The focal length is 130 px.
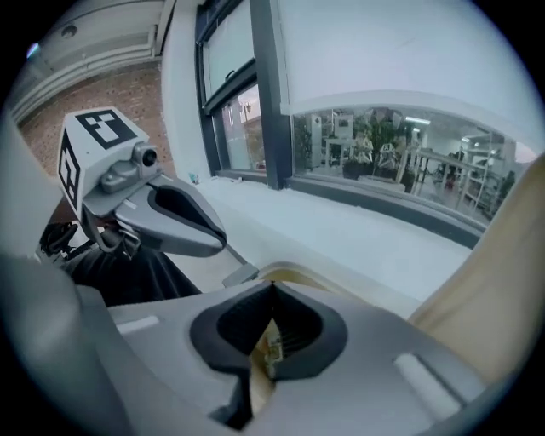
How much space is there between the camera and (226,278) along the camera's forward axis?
0.200 m

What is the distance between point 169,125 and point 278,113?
134.6 centimetres

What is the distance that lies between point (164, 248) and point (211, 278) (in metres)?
0.669

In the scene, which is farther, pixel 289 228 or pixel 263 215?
pixel 263 215

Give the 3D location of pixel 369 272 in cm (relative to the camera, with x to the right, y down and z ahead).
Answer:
(18.8, 10.9, 20.9)

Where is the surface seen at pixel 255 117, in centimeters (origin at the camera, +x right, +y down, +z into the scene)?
(-12.1, -62.5, 68.3)

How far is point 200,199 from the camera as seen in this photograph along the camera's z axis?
141 mm

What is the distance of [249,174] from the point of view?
2.726 ft

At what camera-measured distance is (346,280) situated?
0.683 feet

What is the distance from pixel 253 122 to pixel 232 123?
0.927 feet

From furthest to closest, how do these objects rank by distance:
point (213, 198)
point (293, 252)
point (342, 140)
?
point (213, 198)
point (342, 140)
point (293, 252)

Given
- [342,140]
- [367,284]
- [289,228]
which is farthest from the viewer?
[342,140]

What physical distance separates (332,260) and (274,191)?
0.456 meters

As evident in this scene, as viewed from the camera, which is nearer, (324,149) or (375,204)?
(375,204)

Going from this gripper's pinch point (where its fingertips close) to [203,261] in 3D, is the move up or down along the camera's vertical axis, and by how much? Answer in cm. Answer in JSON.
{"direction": "down", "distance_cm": 22.7}

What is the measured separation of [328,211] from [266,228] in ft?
0.719

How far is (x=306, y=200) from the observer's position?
509mm

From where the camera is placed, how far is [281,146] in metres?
0.554

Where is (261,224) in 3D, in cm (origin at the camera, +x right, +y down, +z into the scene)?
(-3.9, 2.3, 40.0)

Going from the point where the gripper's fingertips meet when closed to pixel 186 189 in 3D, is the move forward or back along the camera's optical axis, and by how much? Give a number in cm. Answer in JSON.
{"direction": "forward", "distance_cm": 2.9}

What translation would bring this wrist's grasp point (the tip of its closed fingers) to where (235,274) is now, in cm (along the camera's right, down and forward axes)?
(-6.2, 4.8, 10.3)

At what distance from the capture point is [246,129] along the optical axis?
785 millimetres

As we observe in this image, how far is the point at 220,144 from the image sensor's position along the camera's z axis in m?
1.074

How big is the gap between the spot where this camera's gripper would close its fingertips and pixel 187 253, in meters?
0.079

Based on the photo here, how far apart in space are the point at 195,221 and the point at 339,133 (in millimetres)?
599

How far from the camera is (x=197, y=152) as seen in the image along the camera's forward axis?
103.0 cm

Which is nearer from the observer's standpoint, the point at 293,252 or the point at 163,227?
the point at 163,227
